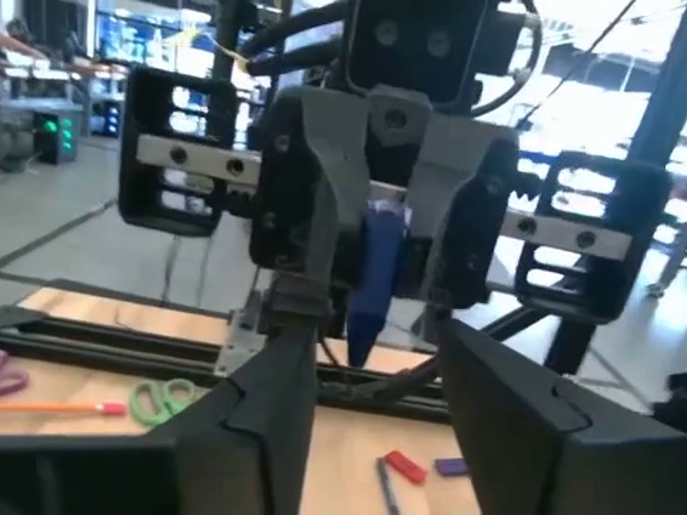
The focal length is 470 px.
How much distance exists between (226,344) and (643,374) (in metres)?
2.915

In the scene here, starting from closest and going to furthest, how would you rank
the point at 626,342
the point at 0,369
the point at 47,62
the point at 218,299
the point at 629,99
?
the point at 0,369 < the point at 218,299 < the point at 626,342 < the point at 629,99 < the point at 47,62

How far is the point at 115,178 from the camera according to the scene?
14.092 ft

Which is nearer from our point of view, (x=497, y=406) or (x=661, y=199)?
(x=497, y=406)

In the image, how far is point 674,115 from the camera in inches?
19.60

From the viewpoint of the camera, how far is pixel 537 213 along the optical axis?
0.164 meters

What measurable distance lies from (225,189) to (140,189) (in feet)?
0.101

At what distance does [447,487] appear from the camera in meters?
0.512

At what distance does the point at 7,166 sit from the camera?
12.370 feet

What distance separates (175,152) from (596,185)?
0.148m

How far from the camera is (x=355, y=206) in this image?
0.108 m

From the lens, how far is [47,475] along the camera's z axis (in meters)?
0.035

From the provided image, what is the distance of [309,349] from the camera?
0.089m

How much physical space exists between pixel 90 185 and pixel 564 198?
4.463 meters

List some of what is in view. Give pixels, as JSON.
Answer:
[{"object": "blue pen", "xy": [369, 279]}]

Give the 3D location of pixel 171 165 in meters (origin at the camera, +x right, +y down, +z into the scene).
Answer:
(-0.060, -0.032, 0.160)

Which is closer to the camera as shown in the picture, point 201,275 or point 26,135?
point 201,275

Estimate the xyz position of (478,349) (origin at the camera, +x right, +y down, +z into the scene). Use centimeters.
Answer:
(2.5, 1.7, 8.7)
